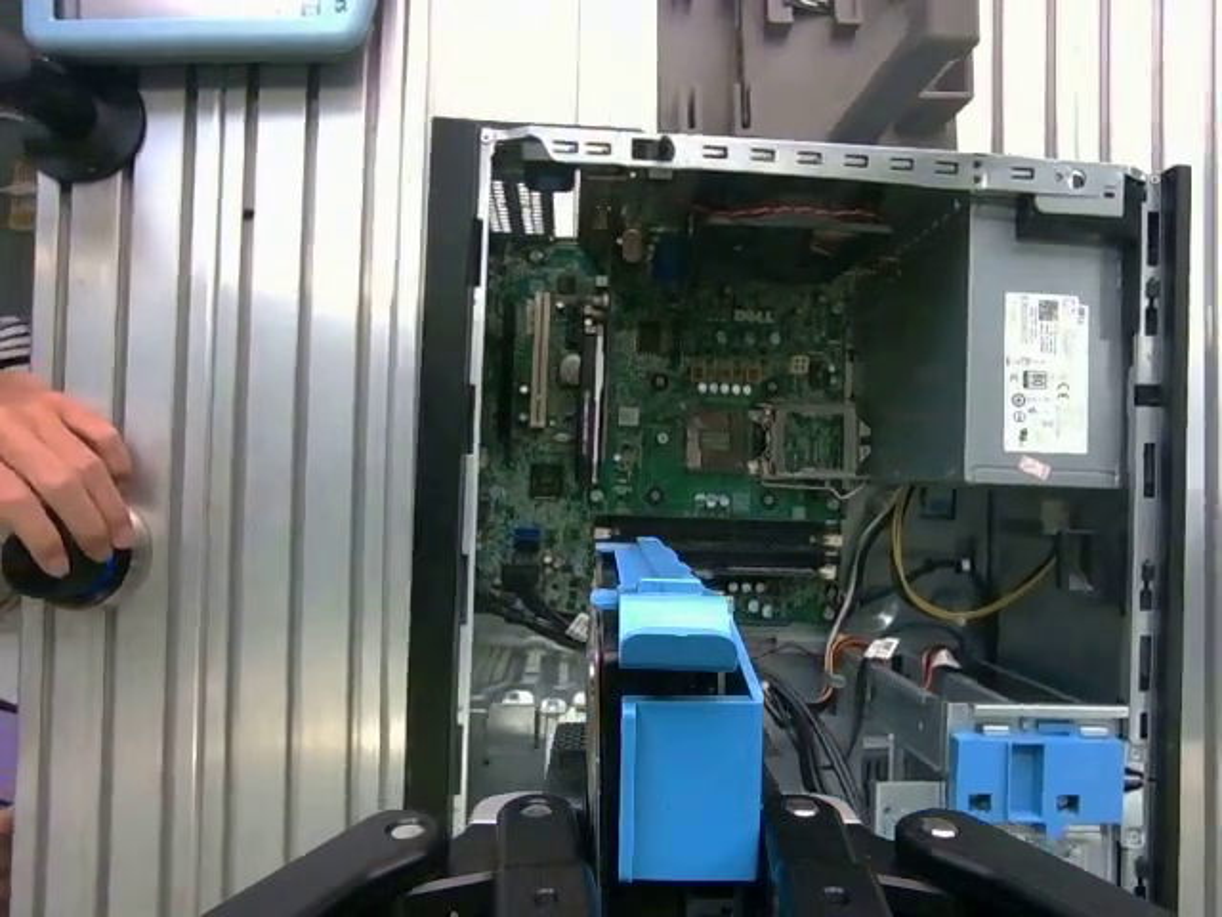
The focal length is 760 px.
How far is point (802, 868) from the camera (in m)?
0.094
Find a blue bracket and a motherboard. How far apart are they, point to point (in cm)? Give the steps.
Blue bracket: at (1054, 782), depth ≈ 34.8 cm
Motherboard: at (680, 415), depth ≈ 49.8 cm
Offset in the image plane ≈ 24.0 cm
Depth offset = 49.8 − 34.8 = 15.0 cm
Distance = √(offset in the image plane² + depth offset²) = √(24.0² + 15.0²) = 28.3 cm
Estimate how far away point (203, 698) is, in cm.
50.0
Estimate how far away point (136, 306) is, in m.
0.502
